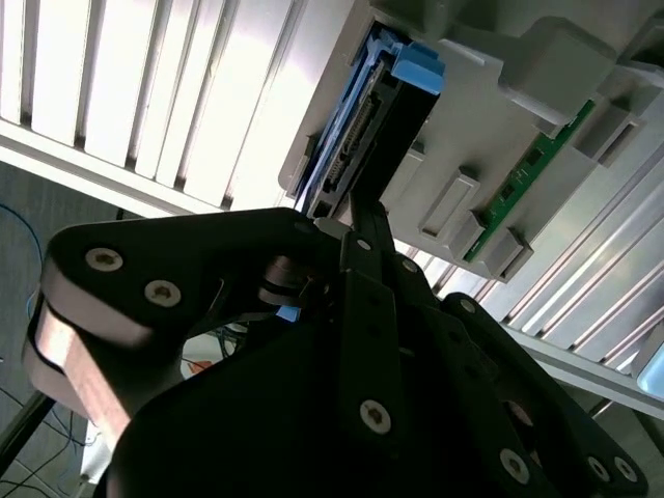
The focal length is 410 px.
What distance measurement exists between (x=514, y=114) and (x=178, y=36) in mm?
233

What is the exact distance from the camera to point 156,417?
0.059 m

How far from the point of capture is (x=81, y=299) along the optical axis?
0.232 feet

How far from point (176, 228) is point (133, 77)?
9.74 inches

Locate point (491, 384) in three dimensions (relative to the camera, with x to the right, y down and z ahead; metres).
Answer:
(0.033, 0.028, 0.084)

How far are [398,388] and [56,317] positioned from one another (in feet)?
0.211

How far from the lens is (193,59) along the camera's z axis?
0.279 metres

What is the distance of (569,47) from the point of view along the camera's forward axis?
0.137 metres

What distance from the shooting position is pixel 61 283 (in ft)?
0.234

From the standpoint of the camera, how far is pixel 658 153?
29.8 centimetres

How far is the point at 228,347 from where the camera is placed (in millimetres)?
1327

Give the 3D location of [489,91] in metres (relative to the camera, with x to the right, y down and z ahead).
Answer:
(0.106, -0.104, 0.274)

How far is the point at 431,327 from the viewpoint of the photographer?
94mm

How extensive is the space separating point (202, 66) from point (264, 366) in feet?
0.866

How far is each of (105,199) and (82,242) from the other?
0.296 m

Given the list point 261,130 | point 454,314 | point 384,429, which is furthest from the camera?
point 261,130

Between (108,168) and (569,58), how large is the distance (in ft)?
1.040

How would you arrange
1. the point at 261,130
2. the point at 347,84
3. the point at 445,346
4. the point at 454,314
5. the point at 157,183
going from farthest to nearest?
the point at 157,183
the point at 261,130
the point at 347,84
the point at 454,314
the point at 445,346

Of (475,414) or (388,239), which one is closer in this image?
(475,414)

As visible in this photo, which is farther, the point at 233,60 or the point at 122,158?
the point at 122,158

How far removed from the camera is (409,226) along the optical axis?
32.9cm

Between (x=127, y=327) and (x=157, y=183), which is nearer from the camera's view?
(x=127, y=327)

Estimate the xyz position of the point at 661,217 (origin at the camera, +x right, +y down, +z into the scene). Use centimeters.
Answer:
(26.3, -2.3, 32.3)
